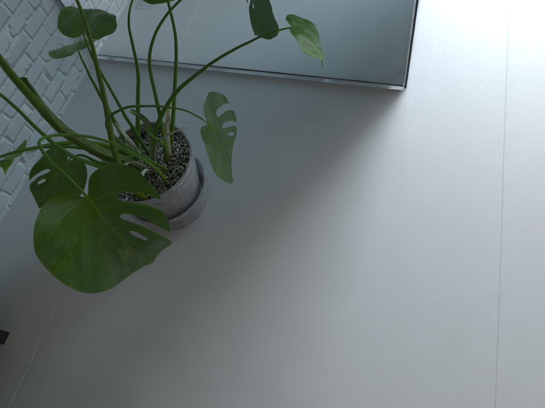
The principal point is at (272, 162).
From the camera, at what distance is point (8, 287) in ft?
5.43

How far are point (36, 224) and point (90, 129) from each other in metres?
1.26

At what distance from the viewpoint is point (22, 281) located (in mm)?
1657

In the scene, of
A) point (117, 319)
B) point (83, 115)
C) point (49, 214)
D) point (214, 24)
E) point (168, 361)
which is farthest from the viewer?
point (83, 115)

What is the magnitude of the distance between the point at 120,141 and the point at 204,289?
0.57 meters

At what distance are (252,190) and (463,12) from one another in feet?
3.86

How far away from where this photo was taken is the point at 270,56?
1.86 m

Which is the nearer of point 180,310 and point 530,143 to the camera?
point 180,310

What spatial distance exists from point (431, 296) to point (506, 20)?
120 cm

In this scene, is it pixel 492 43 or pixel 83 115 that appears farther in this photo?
pixel 83 115

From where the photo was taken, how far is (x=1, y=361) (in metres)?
1.52

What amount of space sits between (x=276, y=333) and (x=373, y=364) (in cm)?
30

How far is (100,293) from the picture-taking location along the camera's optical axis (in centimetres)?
159

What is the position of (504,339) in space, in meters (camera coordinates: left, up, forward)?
(-0.66, -0.50, 1.33)

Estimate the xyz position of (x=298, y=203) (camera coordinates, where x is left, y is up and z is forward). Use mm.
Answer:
(-92, -144, 1645)

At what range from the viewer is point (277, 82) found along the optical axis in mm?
1942

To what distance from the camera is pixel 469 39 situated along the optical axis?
74.7 inches

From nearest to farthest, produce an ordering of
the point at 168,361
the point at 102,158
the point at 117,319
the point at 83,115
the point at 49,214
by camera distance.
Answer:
the point at 49,214 → the point at 102,158 → the point at 168,361 → the point at 117,319 → the point at 83,115

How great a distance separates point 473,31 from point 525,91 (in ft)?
1.13

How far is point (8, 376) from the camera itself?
4.91 ft

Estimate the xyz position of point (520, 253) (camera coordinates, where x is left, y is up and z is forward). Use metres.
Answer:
(-0.76, -0.28, 1.44)

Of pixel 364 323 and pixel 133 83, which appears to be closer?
pixel 364 323

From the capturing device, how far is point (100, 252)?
2.79 feet
